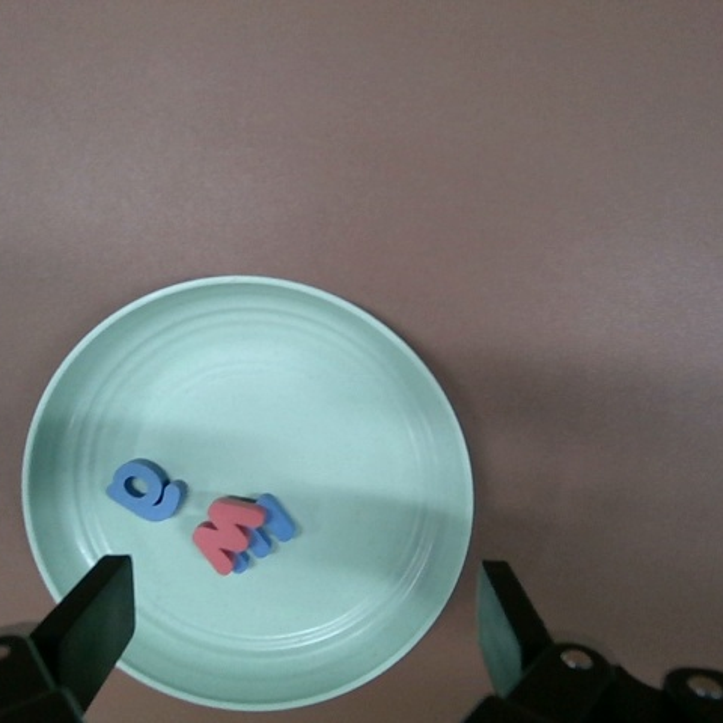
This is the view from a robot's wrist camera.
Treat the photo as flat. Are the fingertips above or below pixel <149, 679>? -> above
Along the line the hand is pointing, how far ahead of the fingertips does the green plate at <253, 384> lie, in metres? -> 0.112 metres
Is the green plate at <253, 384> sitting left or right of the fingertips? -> left
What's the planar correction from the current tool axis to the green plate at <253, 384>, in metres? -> left 0.032 metres; up 0.045 metres
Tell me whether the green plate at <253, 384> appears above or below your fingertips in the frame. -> above
